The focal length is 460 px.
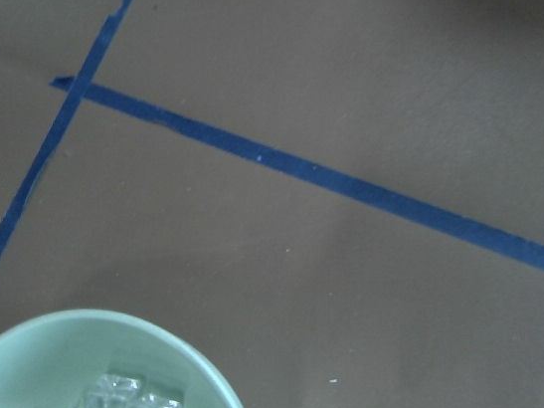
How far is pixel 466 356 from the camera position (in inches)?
7.47

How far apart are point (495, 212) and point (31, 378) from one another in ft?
0.719

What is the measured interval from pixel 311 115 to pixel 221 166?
0.167ft

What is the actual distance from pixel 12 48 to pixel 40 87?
0.035 meters

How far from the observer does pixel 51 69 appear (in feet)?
0.857

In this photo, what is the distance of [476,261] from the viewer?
197 mm

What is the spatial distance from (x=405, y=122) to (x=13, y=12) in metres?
0.238

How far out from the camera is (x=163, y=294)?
218 mm

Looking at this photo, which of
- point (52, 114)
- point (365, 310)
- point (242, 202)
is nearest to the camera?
point (365, 310)

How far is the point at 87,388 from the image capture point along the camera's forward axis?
211 mm

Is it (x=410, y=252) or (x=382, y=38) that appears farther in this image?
(x=382, y=38)

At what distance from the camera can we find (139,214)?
23.0 centimetres

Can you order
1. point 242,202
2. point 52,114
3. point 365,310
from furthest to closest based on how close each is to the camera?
1. point 52,114
2. point 242,202
3. point 365,310

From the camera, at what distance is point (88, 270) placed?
228 mm

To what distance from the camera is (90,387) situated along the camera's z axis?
0.211 m

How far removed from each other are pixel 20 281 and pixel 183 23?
0.160 metres

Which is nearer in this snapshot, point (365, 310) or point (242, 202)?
point (365, 310)

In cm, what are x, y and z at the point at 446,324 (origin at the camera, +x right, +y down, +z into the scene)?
(7.4, 5.1, 19.4)

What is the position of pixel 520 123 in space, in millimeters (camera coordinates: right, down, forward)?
(112, -36, 208)

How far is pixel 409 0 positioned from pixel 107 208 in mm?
184

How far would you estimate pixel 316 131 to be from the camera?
0.224m

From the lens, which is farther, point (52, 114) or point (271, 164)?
point (52, 114)

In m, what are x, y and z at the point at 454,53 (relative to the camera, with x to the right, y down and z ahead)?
(0.087, -0.072, 0.221)
